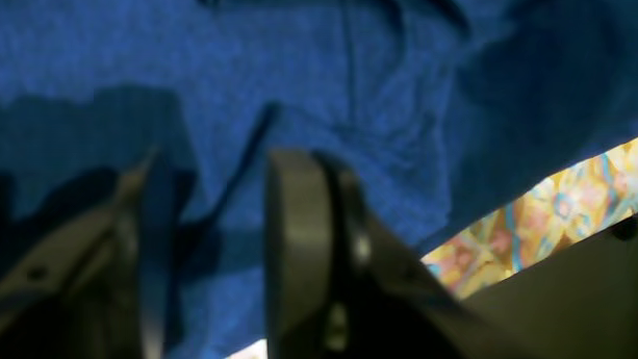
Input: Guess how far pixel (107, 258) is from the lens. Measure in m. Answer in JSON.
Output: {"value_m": 0.087}
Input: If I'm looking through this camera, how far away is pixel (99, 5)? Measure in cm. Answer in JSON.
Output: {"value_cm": 16.3}
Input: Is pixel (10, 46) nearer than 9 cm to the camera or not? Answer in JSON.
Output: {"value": false}
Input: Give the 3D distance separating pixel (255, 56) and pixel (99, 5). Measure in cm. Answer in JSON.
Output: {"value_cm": 5.3}
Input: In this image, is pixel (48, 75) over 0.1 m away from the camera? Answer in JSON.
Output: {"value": true}
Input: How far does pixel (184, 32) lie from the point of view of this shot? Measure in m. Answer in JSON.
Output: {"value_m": 0.179}
